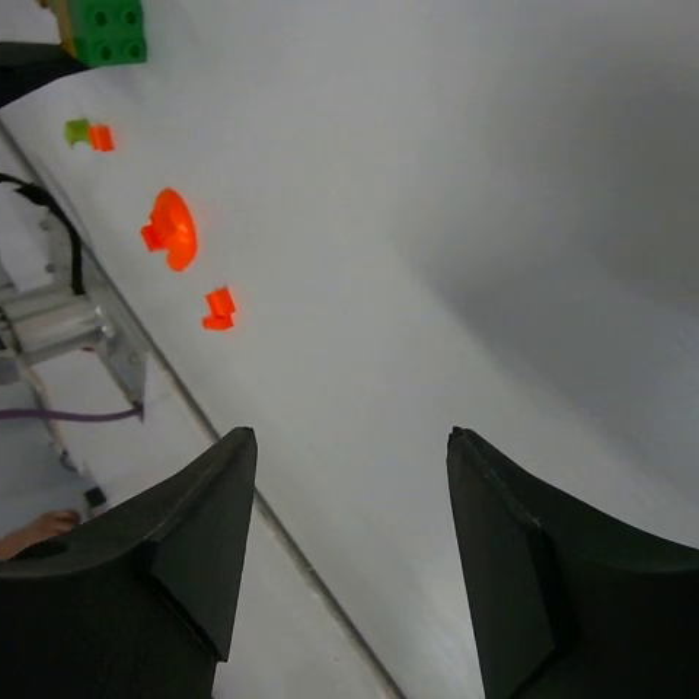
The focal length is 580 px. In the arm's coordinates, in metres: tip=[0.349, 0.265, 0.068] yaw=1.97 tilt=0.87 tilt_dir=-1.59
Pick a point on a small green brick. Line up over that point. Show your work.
Small green brick: at (109, 37)
Where the gripper would land: (524, 336)
Gap right in the picture: about -0.256 m
Gap up in the picture: about 0.085 m
Picture right, in the arm's axes = (cos(yaw), sin(yaw)) = (cos(1.97), sin(1.97)) = (-0.389, 0.921)
Picture up, in the arm's axes = (-sin(yaw), cos(yaw)) = (-0.921, -0.389)
Move = gap right * picture right + gap up * picture up = -0.256 * (-0.389, 0.921) + 0.085 * (-0.921, -0.389) = (0.021, -0.269) m
New position = tip + move = (0.349, 0.265) + (0.021, -0.269) = (0.370, -0.004) m
Length of the move = sqrt(0.021^2 + (-0.269)^2) = 0.270 m
Lined up already (within 0.02 m)? 0.270 >= 0.02, so no
